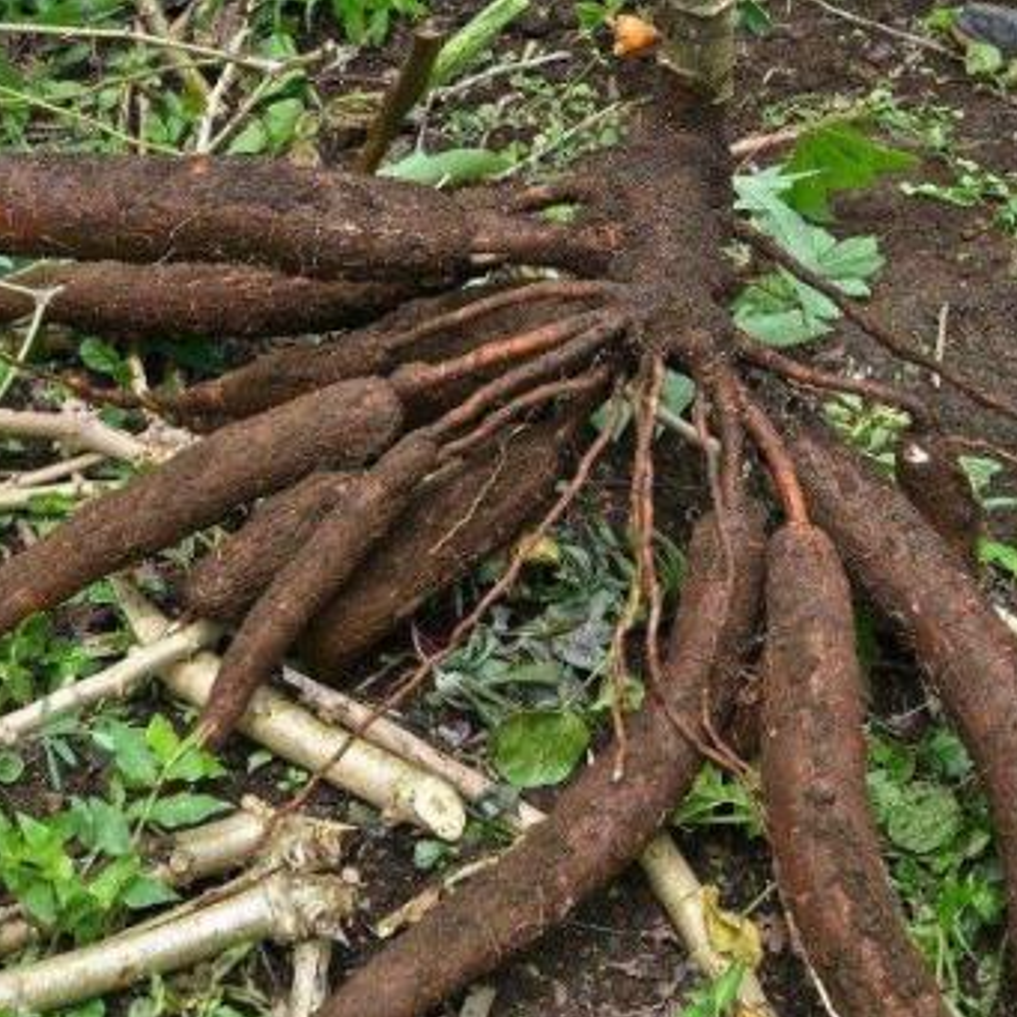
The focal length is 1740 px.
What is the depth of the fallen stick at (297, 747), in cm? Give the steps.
Endpoints: (172, 668), (465, 827)
Real span ≈ 31.5 cm
Span in pixels = √((465 − 172)² + (827 − 668)²) = 333 px
Distance = focal length × real span ÷ span in pixels = 1740 × 31.5 ÷ 333 = 164.6 cm
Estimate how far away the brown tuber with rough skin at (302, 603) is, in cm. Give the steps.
Endpoints: (430, 432), (197, 729)
Real span ≈ 35.2 cm
Span in pixels = √((430 − 197)² + (729 − 432)²) = 377 px
Distance = focal length × real span ÷ span in pixels = 1740 × 35.2 ÷ 377 = 162.5 cm
